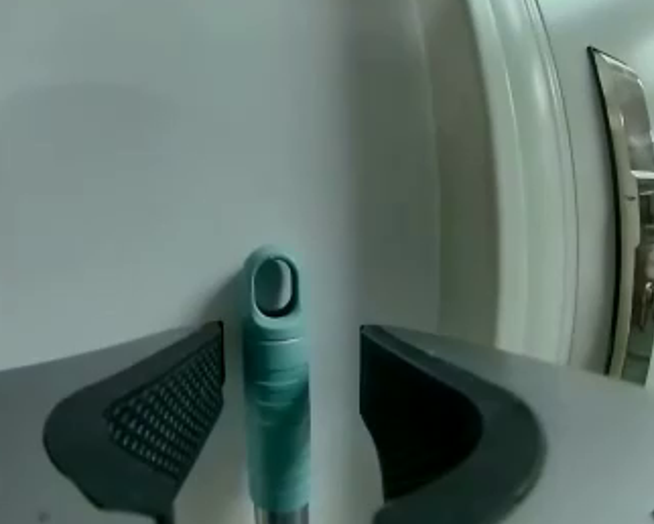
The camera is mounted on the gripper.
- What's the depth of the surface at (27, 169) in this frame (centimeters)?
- About 8.7 centimeters
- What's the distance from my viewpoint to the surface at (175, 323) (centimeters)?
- About 11.5 centimeters
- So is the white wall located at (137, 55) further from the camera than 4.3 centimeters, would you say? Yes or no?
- Yes
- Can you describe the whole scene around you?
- Your two dark gripper fingers are open on either side of an upright teal handle with a metal shaft below it. Behind it is a plain pale wall, with white trim running up the right side. Beyond the trim, at the far right, is a framed shiny surface that looks like a mirror.
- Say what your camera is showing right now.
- A teal handle with a hole in its top end stands upright against a pale wall, between two dark gripper fingers.
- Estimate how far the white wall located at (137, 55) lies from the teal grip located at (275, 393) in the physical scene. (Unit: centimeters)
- About 14.7 centimeters
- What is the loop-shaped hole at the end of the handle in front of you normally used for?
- Hanging it up
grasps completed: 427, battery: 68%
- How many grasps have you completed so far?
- 427 grasps
